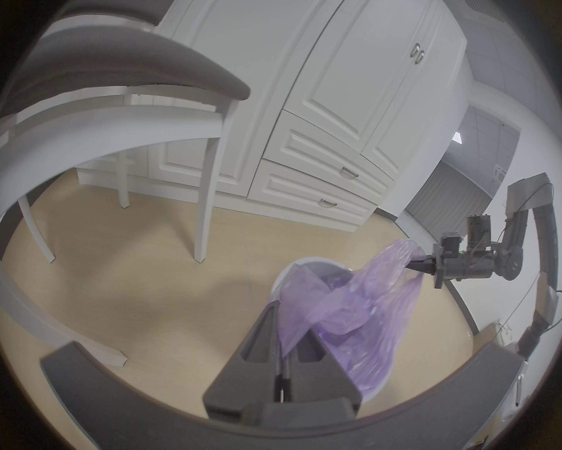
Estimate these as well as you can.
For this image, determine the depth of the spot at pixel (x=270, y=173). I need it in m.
0.571 m or so.

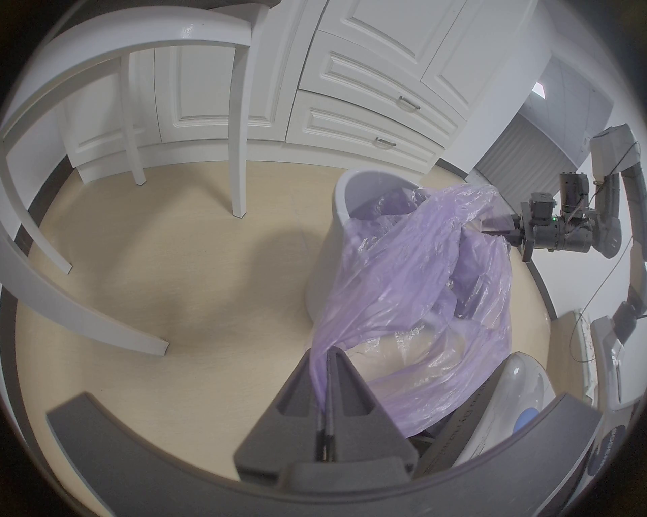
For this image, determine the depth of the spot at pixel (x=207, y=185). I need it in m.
0.424 m or so.

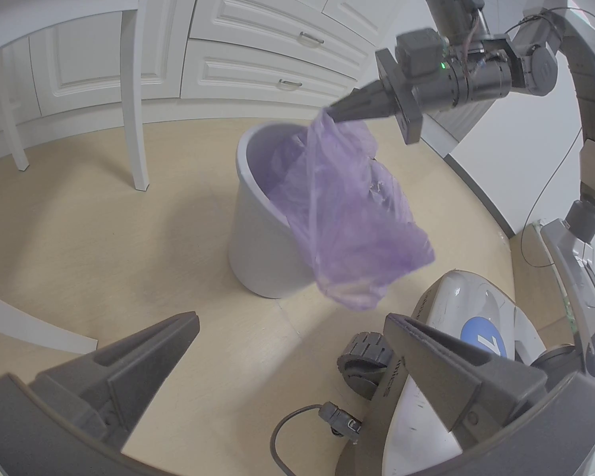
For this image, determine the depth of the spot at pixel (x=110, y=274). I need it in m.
0.274 m or so.

